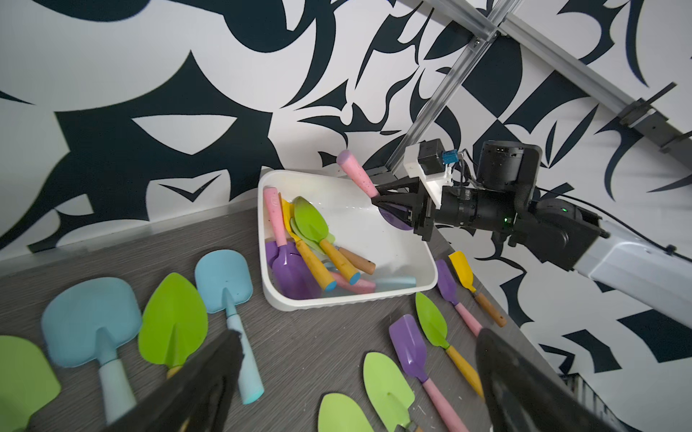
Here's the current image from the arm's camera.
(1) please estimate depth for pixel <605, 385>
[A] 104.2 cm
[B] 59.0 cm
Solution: B
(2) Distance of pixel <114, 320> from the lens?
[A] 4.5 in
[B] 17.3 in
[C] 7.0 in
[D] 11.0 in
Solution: D
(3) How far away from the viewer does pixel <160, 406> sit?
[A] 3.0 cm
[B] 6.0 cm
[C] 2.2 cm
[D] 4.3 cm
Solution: B
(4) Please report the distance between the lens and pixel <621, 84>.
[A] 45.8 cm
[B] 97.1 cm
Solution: A
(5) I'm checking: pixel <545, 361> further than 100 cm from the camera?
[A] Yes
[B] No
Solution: B
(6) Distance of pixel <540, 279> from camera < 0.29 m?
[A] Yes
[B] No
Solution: B
